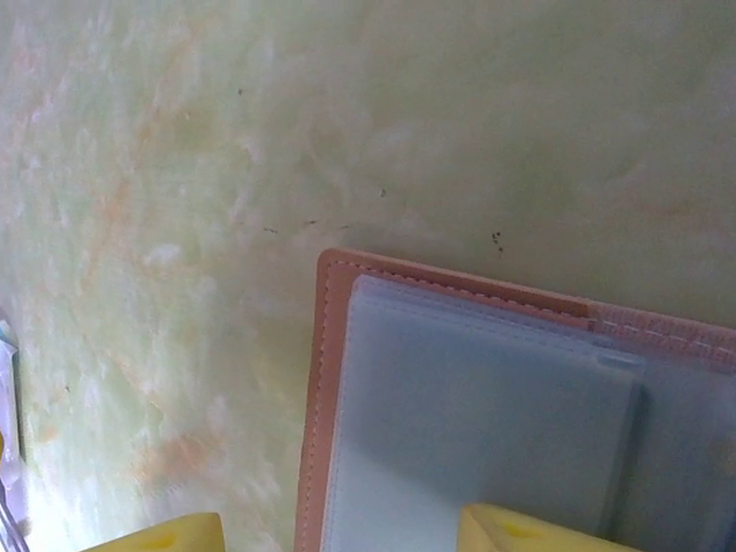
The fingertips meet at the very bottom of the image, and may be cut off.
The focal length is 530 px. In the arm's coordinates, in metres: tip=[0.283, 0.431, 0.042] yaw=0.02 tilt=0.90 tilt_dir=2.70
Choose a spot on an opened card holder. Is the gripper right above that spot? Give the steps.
Opened card holder: at (462, 408)
Where the gripper would land: (422, 497)
Error right in the image ≈ 0.009 m
Error up in the image ≈ 0.020 m
Image right, in the arm's axes = (cos(yaw), sin(yaw)) = (cos(0.02), sin(0.02)) = (1.000, 0.020)
Image up, in the arm's axes = (-sin(yaw), cos(yaw)) = (-0.020, 1.000)
Move = error right × image right + error up × image up = 0.009 × (1.000, 0.020) + 0.020 × (-0.020, 1.000) = (0.009, 0.020) m
Goal = tip + move = (0.283, 0.431) + (0.009, 0.020) = (0.292, 0.451) m
Distance to move = √(0.009² + 0.020²) = 0.022 m
Lined up (within 0.02 m)? 0.022 ≥ 0.02, so no
